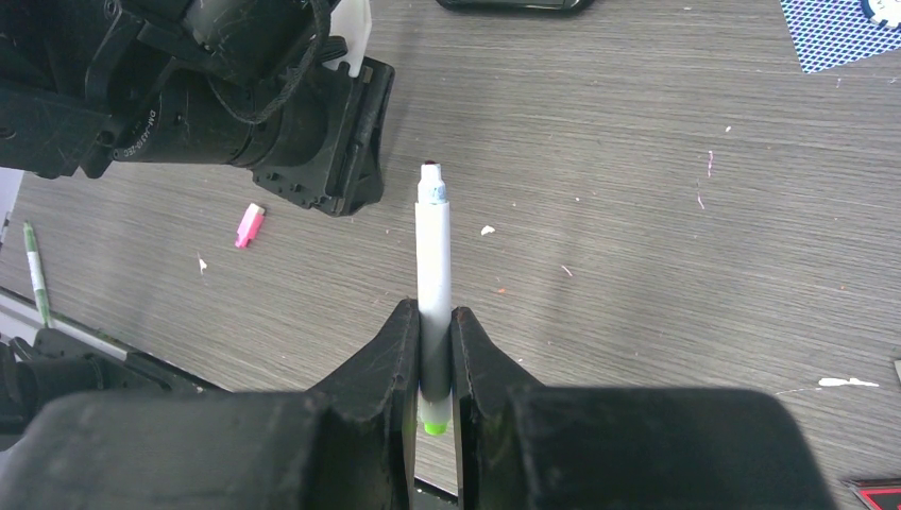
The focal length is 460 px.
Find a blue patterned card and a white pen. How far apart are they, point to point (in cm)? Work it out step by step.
Blue patterned card: at (839, 32), depth ≈ 27.9 cm
White pen: at (432, 239), depth ≈ 12.1 cm
Difference in the image plane ≈ 28.0 cm
Depth difference = 27.9 - 12.1 = 15.8 cm
Distance = sqrt(difference in the image plane^2 + depth difference^2) = sqrt(28.0^2 + 15.8^2) = 32.2 cm
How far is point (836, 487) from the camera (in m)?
0.253
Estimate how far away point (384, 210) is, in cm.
37.4
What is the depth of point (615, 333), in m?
0.303
